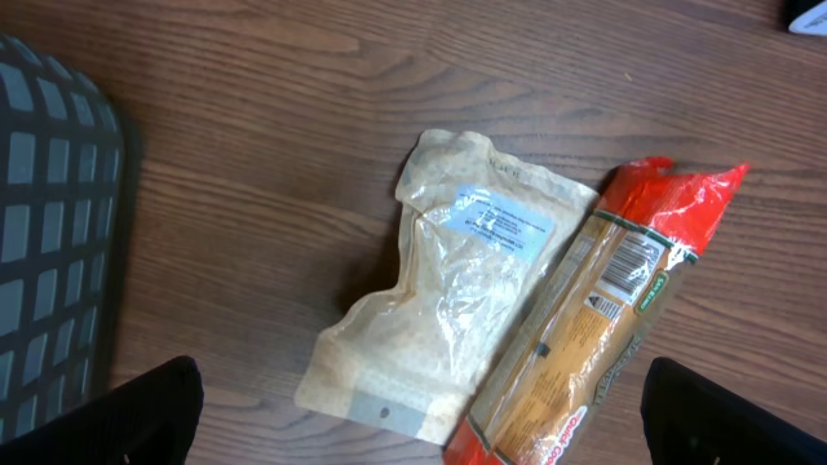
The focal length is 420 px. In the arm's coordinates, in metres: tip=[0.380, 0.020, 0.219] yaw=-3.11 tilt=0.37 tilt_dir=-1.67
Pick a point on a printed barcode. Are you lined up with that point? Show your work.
Printed barcode: at (624, 278)
Where the gripper would land: (400, 256)
Offset right in the picture ≈ 0.145 m
Offset up in the picture ≈ -0.010 m
Picture right, in the arm's axes = (cos(yaw), sin(yaw)) = (cos(-3.11), sin(-3.11)) = (-1.000, -0.032)
Picture up, in the arm's axes = (-sin(yaw), cos(yaw)) = (0.032, -1.000)
Move = offset right × picture right + offset up × picture up = 0.145 × (-1.000, -0.032) + (-0.010) × (0.032, -1.000) = (-0.145, 0.005) m
Target = tip + move = (0.380, 0.020) + (-0.145, 0.005) = (0.235, 0.025) m
Distance to move = √((-0.145)² + 0.005²) = 0.145 m
Lined up (within 0.02 m)? 0.145 ≥ 0.02, so no
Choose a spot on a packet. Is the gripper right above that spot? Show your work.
Packet: at (495, 212)
Where the gripper would land: (400, 256)
Offset right in the picture ≈ 0.065 m
Offset up in the picture ≈ 0.031 m
Picture right, in the arm's axes = (cos(yaw), sin(yaw)) = (cos(-3.11), sin(-3.11)) = (-1.000, -0.032)
Picture up, in the arm's axes = (-sin(yaw), cos(yaw)) = (0.032, -1.000)
Move = offset right × picture right + offset up × picture up = 0.065 × (-1.000, -0.032) + 0.031 × (0.032, -1.000) = (-0.064, -0.033) m
Target = tip + move = (0.380, 0.020) + (-0.064, -0.033) = (0.316, -0.013) m
Distance to move = √((-0.064)² + (-0.033)²) = 0.072 m
Lined up (within 0.02 m)? 0.072 ≥ 0.02, so no
